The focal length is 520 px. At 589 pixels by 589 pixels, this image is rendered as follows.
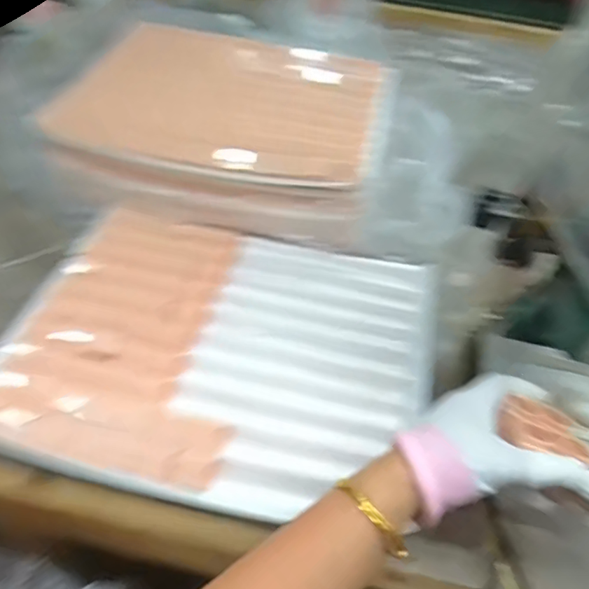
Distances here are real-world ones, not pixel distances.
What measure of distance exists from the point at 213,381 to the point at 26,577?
0.976 feet

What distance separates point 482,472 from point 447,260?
0.36 metres

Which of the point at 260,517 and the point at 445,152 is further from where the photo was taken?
the point at 445,152

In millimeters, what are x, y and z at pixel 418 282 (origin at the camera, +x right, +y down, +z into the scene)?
(135, -13, 571)

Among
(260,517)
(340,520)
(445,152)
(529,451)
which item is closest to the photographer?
(340,520)

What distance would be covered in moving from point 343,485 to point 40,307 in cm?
34.9

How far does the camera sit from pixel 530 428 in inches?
13.80

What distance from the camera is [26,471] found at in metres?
0.41

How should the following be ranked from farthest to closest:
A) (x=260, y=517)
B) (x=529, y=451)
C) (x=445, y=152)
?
(x=445, y=152), (x=260, y=517), (x=529, y=451)

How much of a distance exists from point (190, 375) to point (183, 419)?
47 mm

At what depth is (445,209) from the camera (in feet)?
2.17

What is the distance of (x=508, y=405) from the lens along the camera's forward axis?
36.8 cm

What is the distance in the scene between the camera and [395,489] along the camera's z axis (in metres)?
0.32

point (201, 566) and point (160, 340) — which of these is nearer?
point (201, 566)

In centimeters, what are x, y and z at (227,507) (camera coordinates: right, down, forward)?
(-5.3, 16.8, 41.2)

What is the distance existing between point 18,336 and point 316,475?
11.92 inches

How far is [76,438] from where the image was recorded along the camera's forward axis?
43.2 centimetres

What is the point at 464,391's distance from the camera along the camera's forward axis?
371mm

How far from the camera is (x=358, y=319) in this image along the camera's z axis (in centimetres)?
55.0

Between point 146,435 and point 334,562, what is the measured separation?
20.6cm

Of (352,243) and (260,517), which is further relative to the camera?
(352,243)

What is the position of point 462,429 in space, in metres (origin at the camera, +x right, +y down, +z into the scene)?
(0.110, 0.089, 0.342)

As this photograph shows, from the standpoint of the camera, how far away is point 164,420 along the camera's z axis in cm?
44.3
